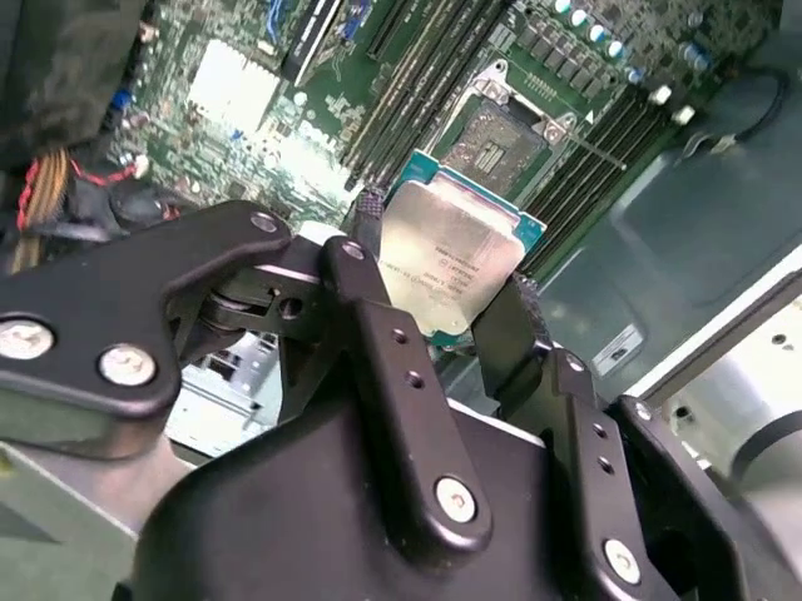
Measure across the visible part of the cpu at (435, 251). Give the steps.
Actual span ~ 4.2 cm
Opposite edges: (381, 218), (498, 289)
Span in pixels = sqrt((498 - 381)**2 + (289 - 218)**2) = 137 px
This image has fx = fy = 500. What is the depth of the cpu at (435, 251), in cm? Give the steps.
Depth = focal length * actual span / span in pixels = 500 * 4.2 / 137 = 15.3 cm
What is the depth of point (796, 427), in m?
0.331
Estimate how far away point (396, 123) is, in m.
0.316
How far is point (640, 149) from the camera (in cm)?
32.0
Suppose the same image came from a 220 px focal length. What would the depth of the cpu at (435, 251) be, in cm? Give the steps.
Depth = focal length * actual span / span in pixels = 220 * 4.2 / 137 = 6.7 cm
